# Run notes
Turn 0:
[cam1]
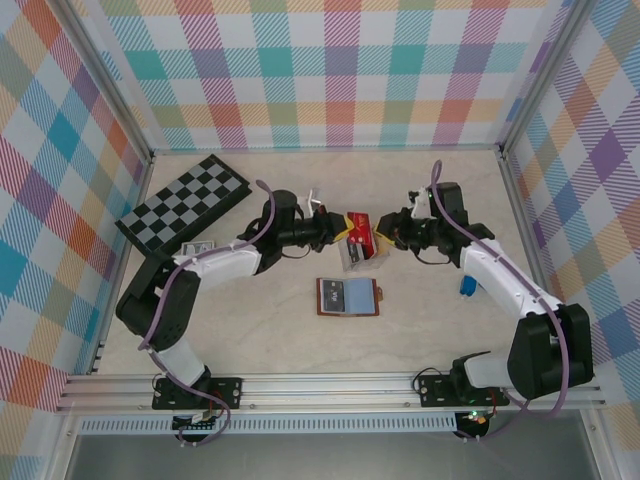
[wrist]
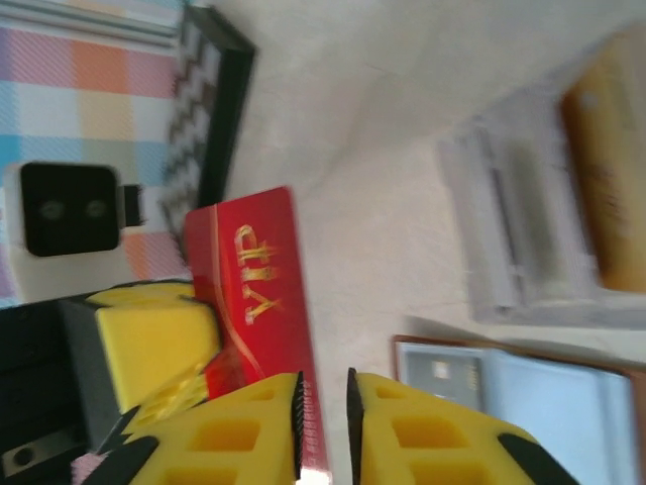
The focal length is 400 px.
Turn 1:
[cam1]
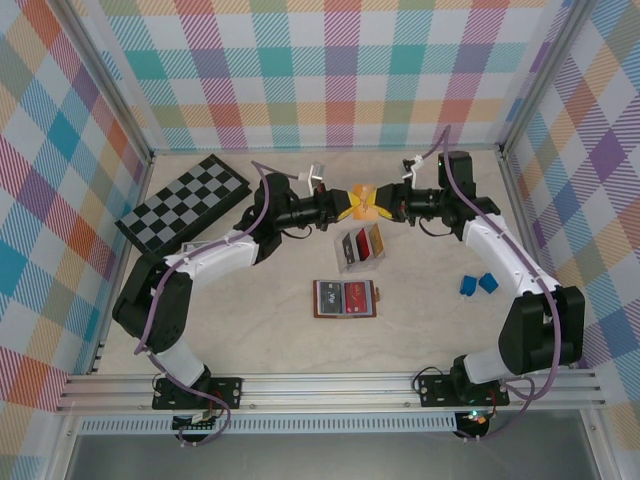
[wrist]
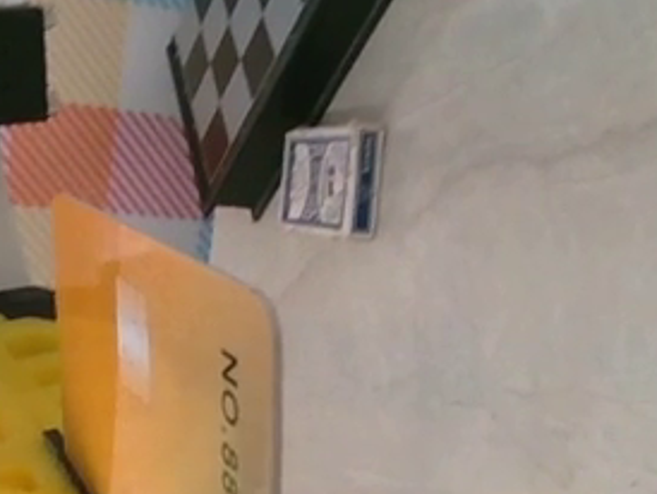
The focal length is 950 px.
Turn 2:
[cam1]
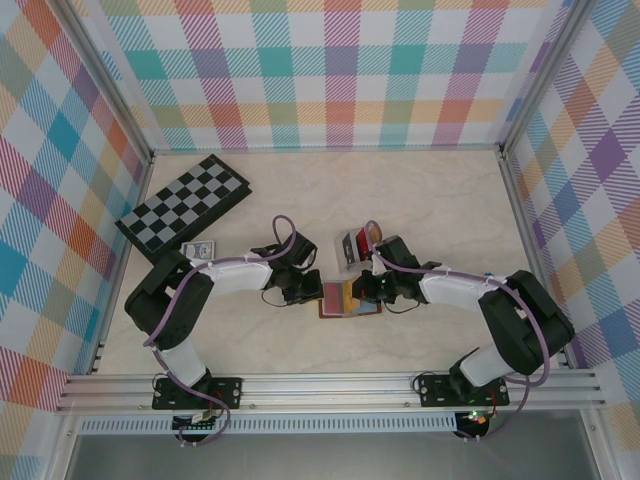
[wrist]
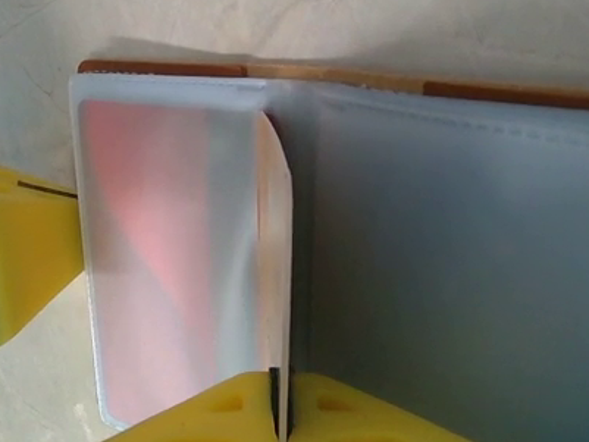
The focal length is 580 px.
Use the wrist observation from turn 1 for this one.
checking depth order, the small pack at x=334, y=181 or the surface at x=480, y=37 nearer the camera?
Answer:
surface at x=480, y=37
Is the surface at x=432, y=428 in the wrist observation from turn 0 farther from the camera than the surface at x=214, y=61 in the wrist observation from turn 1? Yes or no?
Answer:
No.
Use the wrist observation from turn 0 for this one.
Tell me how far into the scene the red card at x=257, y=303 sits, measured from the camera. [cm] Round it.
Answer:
12
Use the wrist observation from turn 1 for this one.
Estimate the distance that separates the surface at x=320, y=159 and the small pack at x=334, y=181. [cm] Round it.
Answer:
2
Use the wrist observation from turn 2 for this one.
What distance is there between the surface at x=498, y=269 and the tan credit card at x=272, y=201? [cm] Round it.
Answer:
4
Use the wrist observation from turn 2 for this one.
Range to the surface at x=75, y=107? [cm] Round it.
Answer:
14
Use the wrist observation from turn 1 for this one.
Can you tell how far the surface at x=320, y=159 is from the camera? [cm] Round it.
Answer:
58
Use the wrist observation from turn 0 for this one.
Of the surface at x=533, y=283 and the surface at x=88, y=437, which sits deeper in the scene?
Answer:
surface at x=533, y=283
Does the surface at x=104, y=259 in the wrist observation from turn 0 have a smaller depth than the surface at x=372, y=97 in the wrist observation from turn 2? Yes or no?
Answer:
No.
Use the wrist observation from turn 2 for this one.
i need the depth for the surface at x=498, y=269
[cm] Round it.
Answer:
9
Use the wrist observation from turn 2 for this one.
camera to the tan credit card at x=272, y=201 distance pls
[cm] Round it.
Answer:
11
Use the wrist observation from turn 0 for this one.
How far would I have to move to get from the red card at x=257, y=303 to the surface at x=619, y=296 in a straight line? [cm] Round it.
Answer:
18
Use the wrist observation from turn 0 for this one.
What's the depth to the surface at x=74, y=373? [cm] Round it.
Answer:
16
